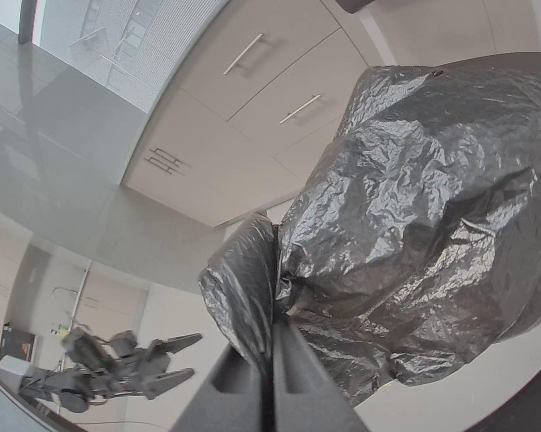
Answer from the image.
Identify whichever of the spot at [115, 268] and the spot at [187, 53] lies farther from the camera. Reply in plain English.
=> The spot at [115, 268] is deeper.
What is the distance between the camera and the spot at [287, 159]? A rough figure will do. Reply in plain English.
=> The depth is 78cm.
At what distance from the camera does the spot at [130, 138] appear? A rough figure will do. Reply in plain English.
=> It's 111cm away.
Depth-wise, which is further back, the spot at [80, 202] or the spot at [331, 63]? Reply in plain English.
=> The spot at [80, 202] sits farther back.
